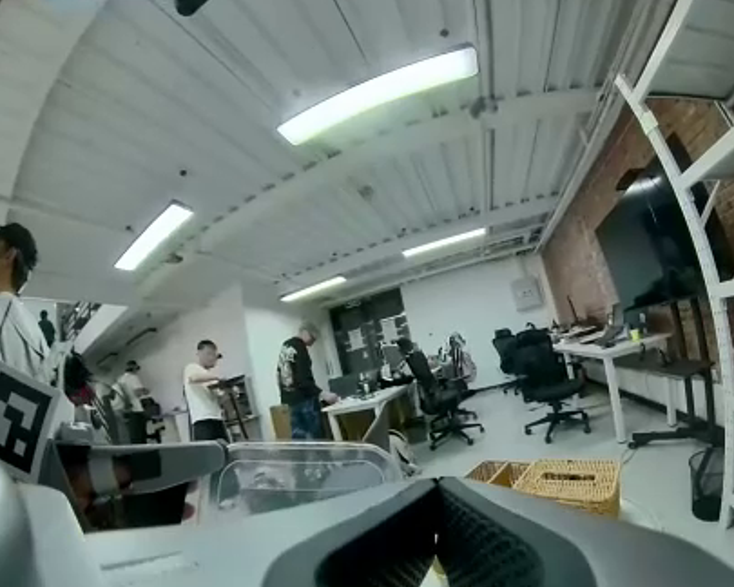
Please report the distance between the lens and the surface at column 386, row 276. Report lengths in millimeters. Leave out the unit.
5071
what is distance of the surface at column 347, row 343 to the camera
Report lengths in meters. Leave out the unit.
5.296
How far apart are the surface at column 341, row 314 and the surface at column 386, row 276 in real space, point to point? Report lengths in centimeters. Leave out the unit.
118.2
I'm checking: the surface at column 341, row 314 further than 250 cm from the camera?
yes
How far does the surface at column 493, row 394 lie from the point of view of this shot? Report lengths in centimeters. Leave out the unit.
410.8
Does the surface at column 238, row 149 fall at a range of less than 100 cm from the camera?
no
